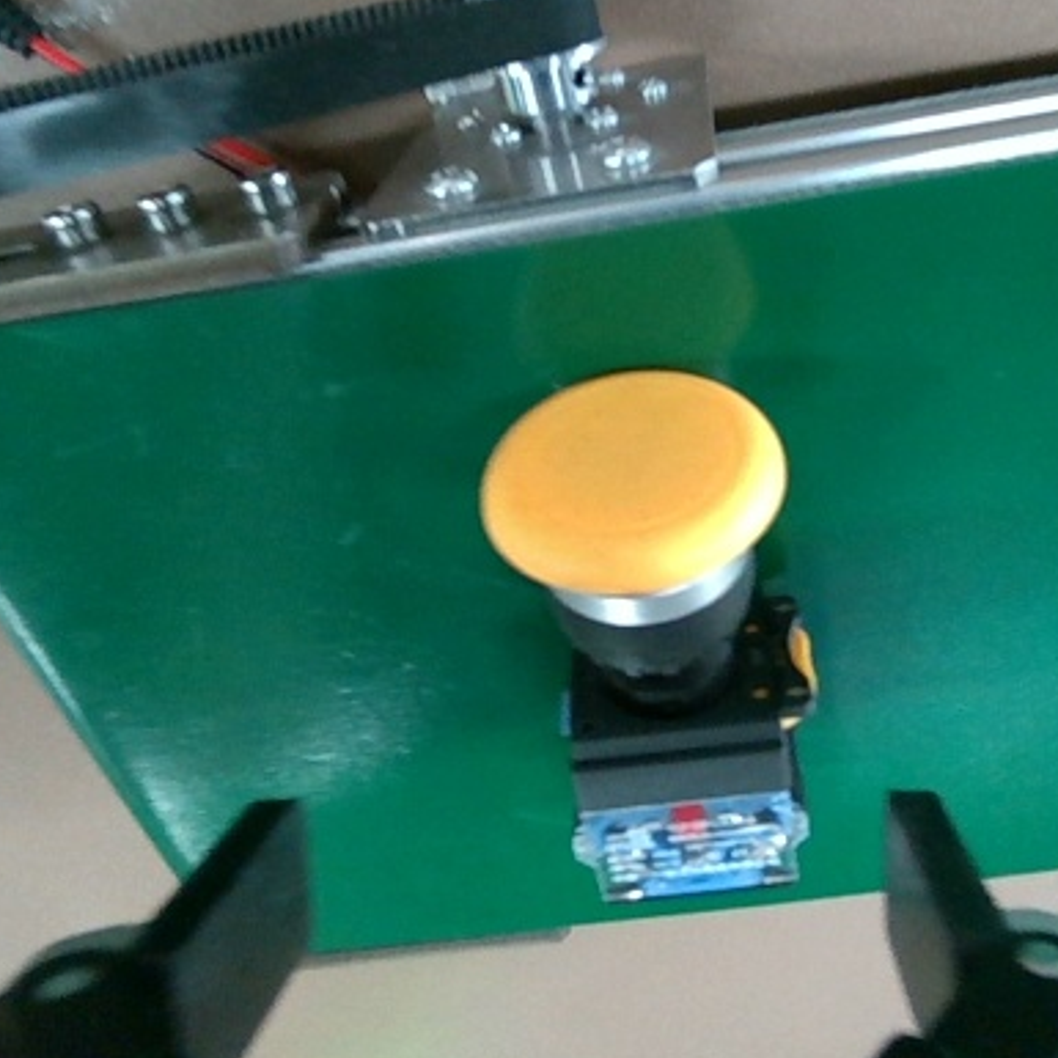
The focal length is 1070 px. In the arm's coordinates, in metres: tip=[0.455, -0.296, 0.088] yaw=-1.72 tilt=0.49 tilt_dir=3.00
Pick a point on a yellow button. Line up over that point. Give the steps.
Yellow button: pixel (638, 479)
Spot straight below the gripper: (602, 808)
Error right in the picture ≈ 0.007 m
Error up in the picture ≈ 0.059 m
Picture right, in the arm's axes = (cos(yaw), sin(yaw)) = (cos(-1.72), sin(-1.72)) = (-0.149, -0.989)
Picture up, in the arm's axes = (-sin(yaw), cos(yaw)) = (0.989, -0.149)
Move = error right * picture right + error up * picture up = 0.007 * (-0.149, -0.989) + 0.059 * (0.989, -0.149) = (0.057, -0.016) m
Goal = tip + move = (0.455, -0.296) + (0.057, -0.016) = (0.512, -0.312) m
Length of the move = sqrt(0.057^2 + (-0.016)^2) = 0.059 m
Lined up before moving (within 0.02 m)? 0.059 >= 0.02, so no
